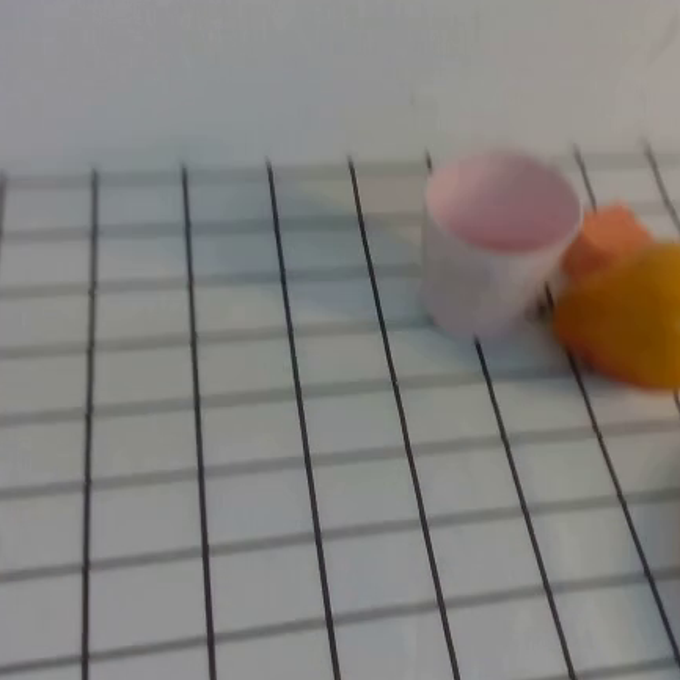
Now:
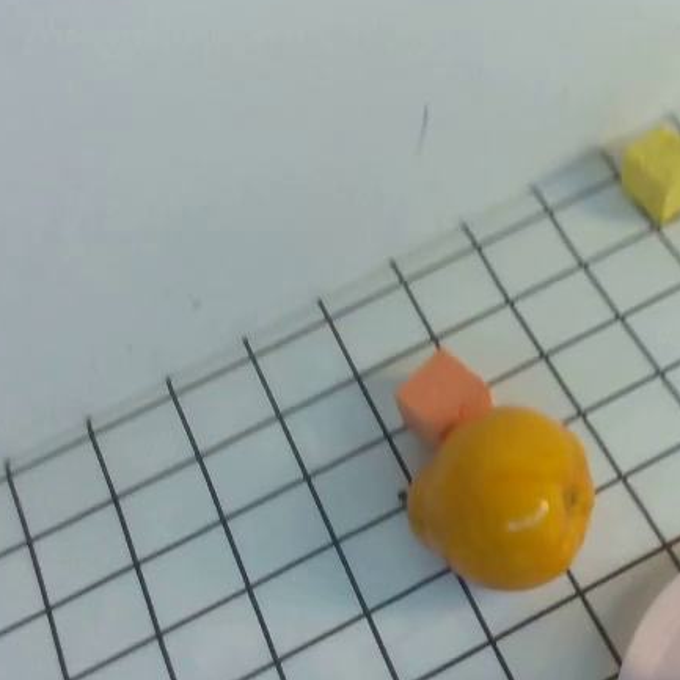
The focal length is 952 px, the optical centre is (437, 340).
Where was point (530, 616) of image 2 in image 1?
[631, 420]
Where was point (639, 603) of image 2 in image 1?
out of view
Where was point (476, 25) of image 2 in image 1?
out of view
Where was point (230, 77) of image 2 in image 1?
out of view
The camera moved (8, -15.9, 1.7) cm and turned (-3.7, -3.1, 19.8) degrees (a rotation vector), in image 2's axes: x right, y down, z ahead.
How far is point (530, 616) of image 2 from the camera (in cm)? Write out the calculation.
Match in image 1: (631, 420)
Lens distortion: small
With the camera's turn undone = (631, 420) rotated by (3.7, 3.1, -19.8) degrees = (689, 280)
Shift in y = 280 - 616 = -336 px
Pixels from centre = 280 - 340 = -60 px
Depth = (focal length * move down - pixels from centre * move ahead) / shift = (952 * (-15.9) - (-60) * 1.7) / (-336) = (-15136.8 - (-102)) / (-336) = -15034.8 / (-336) = 44.7 cm
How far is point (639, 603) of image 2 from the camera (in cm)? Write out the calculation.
Match in image 1: out of view, so can't triangulate
Estimated depth: about 44.9 cm
